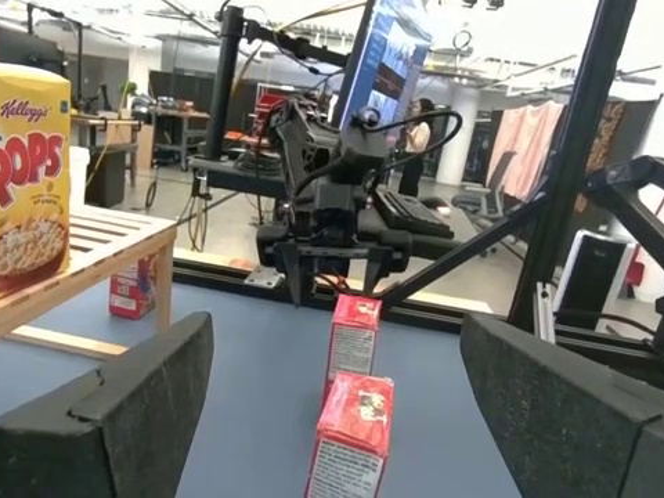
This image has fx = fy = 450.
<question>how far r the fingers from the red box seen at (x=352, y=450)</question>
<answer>Approx. 171 millimeters.</answer>
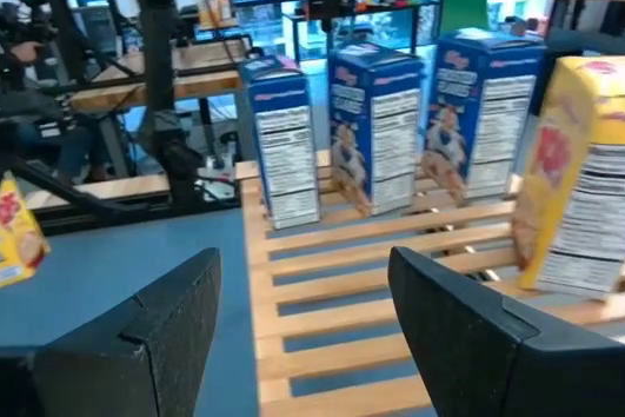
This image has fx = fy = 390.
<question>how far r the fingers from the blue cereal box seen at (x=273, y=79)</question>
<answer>Approx. 179 millimeters.</answer>
